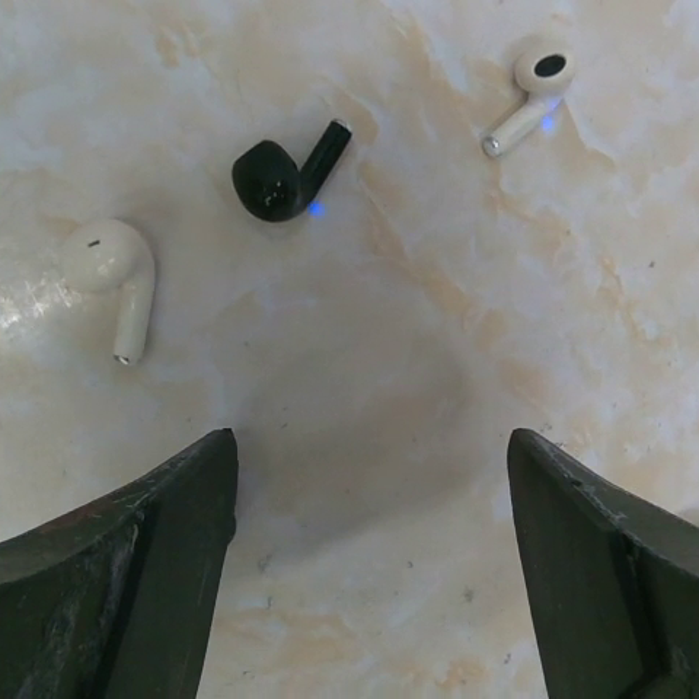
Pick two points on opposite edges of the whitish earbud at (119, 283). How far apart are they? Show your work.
Physical span ~ 2.5 cm
Edges: (82, 226), (148, 327)
Span in the image = sqrt((148 - 82)**2 + (327 - 226)**2) = 121 px
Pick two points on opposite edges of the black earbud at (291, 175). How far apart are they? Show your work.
Physical span ~ 2.5 cm
Edges: (235, 191), (335, 163)
Span in the image = sqrt((335 - 235)**2 + (191 - 163)**2) = 104 px
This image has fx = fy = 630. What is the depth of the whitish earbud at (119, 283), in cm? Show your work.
Depth = focal length * physical span / span in the image = 630 * 2.5 / 121 = 13.0 cm
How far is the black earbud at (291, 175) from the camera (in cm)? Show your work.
Depth = focal length * physical span / span in the image = 630 * 2.5 / 104 = 15.1 cm
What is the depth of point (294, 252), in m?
0.154
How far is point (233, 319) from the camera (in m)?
0.151
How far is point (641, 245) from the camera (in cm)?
18.6
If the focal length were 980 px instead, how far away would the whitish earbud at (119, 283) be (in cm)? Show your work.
Depth = focal length * physical span / span in the image = 980 * 2.5 / 121 = 20.2 cm
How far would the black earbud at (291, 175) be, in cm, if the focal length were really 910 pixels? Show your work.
Depth = focal length * physical span / span in the image = 910 * 2.5 / 104 = 21.9 cm
